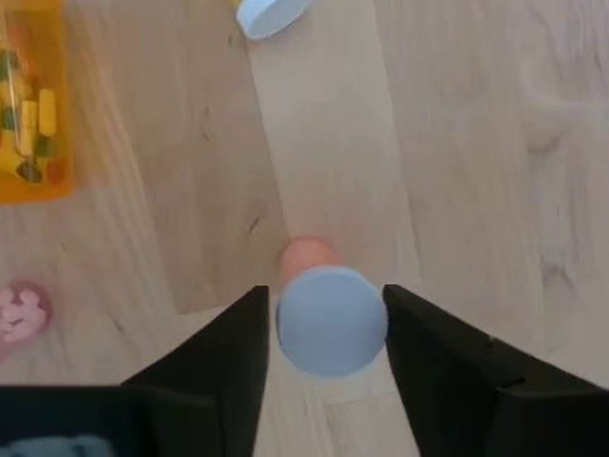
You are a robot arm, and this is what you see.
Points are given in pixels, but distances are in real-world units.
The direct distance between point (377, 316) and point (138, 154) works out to 0.102 m.
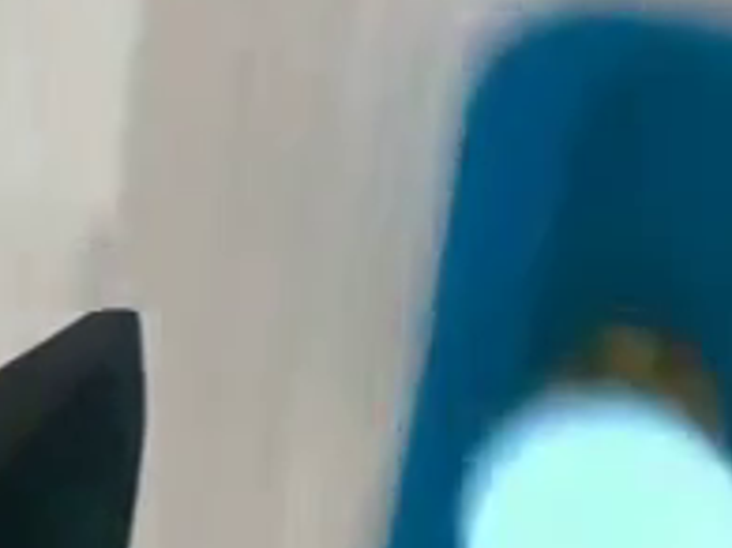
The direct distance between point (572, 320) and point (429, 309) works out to 0.029 m.
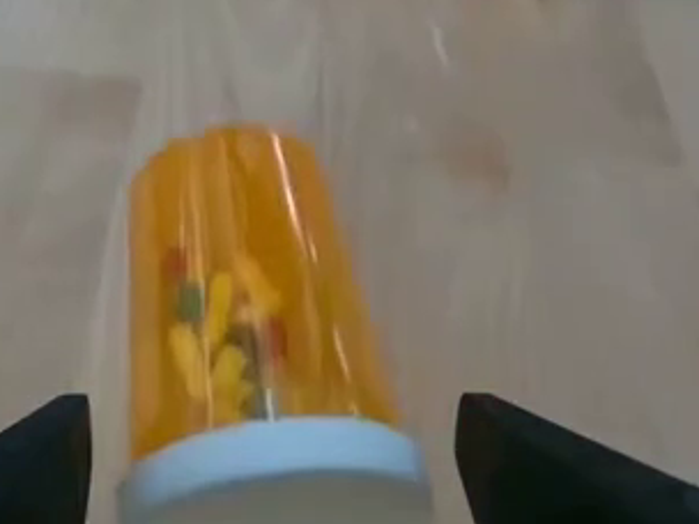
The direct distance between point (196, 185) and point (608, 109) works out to 0.130 m.
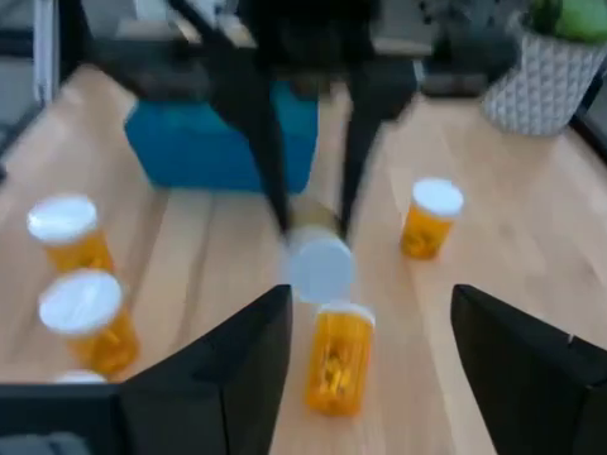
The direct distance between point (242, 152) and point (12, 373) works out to 0.246 m.
